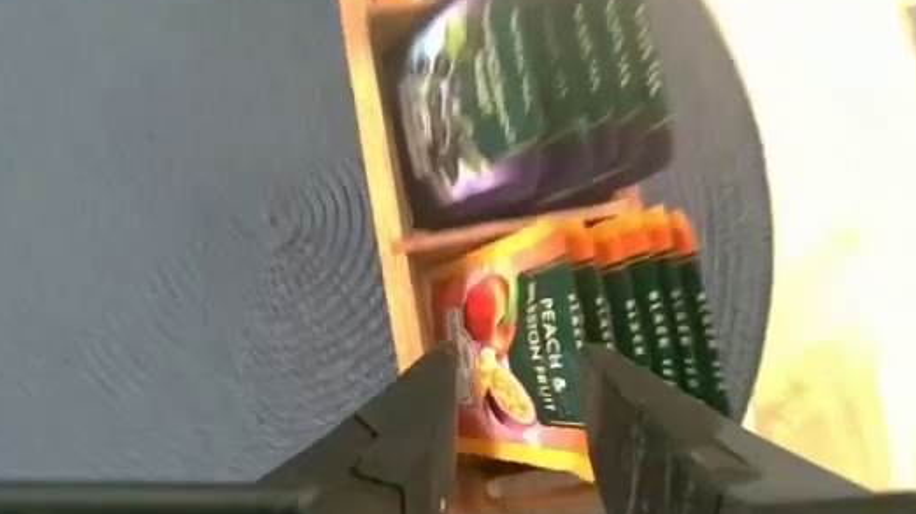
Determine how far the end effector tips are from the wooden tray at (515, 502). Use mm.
55mm
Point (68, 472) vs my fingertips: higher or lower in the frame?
lower
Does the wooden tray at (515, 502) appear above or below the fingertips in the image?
below
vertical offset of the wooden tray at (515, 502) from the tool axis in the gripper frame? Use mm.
49mm down
